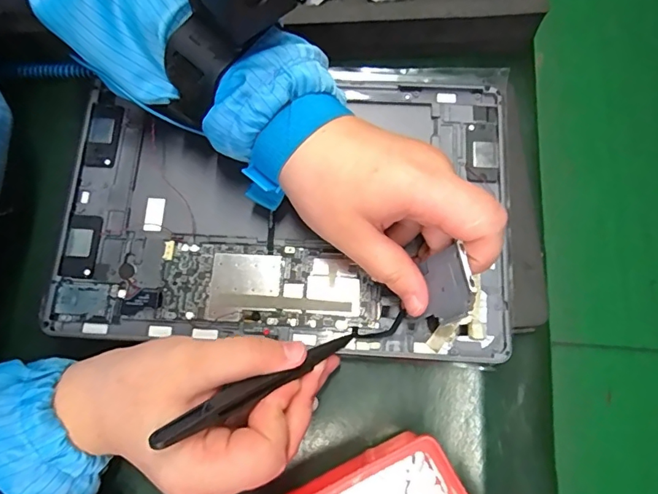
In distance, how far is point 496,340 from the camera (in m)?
0.263

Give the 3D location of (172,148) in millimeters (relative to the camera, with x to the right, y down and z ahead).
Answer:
(-97, -61, 301)

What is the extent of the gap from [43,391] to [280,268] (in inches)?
5.04

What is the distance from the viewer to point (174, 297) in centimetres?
27.4

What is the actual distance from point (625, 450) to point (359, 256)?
20.6cm

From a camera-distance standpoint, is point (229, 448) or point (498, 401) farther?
point (498, 401)

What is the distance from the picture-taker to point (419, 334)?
0.869 ft

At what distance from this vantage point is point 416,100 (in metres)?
0.304

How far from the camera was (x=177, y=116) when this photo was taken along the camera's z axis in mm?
266

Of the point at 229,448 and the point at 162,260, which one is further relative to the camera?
the point at 162,260

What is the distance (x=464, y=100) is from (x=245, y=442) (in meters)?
0.233

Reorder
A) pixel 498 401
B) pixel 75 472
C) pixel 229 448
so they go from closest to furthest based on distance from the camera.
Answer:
pixel 229 448 → pixel 75 472 → pixel 498 401

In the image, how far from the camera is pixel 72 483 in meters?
0.227

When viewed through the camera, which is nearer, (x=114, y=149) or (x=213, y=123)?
(x=213, y=123)

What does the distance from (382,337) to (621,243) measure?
177mm

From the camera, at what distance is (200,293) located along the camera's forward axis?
0.273 metres

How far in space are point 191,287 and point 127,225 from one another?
5.5cm

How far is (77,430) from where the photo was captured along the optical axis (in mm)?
218

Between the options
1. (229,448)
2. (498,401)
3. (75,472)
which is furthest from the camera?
(498,401)

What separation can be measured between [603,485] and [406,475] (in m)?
0.118

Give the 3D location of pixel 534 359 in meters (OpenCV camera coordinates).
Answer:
(0.120, 0.066, 0.283)

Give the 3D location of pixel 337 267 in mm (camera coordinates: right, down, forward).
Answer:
(5, 12, 276)

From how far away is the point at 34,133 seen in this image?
326 mm
